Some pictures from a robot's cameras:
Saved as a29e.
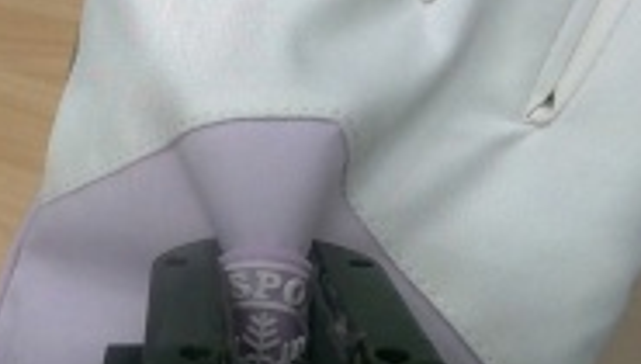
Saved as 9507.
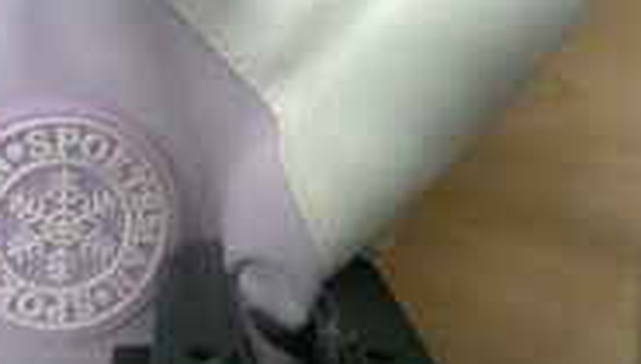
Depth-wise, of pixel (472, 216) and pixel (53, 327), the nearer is pixel (53, 327).
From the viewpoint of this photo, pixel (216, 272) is nine centimetres away.
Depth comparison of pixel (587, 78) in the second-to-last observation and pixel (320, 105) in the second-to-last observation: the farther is pixel (587, 78) in the second-to-last observation.
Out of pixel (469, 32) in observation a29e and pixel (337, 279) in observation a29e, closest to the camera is pixel (337, 279) in observation a29e.
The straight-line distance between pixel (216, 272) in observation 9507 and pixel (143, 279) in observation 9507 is one centimetre.
